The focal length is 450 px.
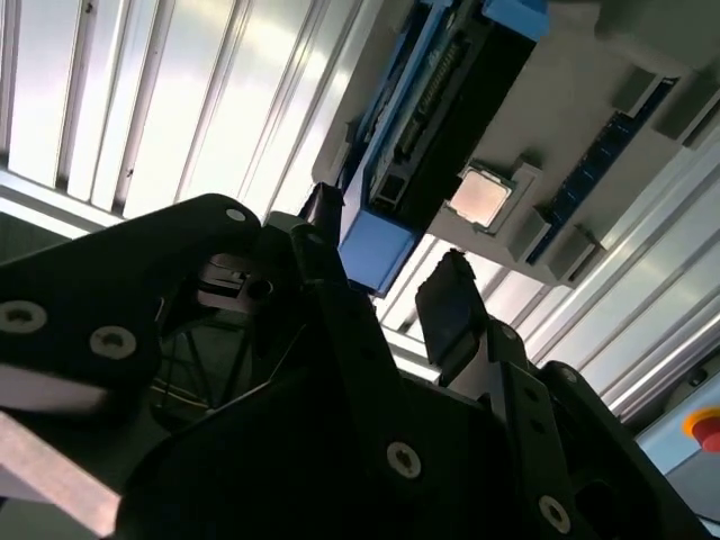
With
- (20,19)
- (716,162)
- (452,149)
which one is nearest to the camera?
(452,149)

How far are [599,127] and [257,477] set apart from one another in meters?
0.295

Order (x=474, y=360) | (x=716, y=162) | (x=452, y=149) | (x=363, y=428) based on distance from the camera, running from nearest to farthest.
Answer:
(x=363, y=428) → (x=474, y=360) → (x=452, y=149) → (x=716, y=162)

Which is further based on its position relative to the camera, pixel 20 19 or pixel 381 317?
pixel 381 317

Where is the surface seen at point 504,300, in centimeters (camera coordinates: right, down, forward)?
(11.8, 2.7, 35.9)

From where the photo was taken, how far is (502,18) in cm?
11.4

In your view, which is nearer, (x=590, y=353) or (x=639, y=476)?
(x=639, y=476)

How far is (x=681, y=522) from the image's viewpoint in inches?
3.24

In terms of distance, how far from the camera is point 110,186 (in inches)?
12.43

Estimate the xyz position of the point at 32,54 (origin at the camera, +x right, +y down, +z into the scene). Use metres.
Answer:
(-0.200, -0.131, 0.271)

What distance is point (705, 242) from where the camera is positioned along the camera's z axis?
32.7cm

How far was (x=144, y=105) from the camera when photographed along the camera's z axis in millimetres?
287

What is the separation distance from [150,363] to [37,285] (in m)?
0.021

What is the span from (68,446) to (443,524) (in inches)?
2.07

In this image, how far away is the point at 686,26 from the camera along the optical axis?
128mm

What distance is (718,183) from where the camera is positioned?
0.302 meters

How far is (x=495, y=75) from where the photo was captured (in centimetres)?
12.7

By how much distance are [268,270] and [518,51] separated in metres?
0.092

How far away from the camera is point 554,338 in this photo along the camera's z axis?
380 mm

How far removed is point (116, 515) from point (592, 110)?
1.002 ft

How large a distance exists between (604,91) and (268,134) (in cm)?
21.0

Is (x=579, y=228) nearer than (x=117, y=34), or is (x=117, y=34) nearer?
(x=117, y=34)

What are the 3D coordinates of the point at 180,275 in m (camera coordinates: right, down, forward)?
(-0.033, 0.001, 0.082)
